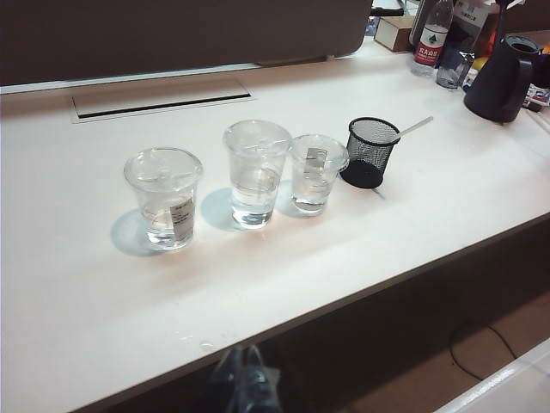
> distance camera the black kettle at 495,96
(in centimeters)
97.0 centimeters
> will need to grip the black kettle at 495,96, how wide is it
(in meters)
0.115 meters
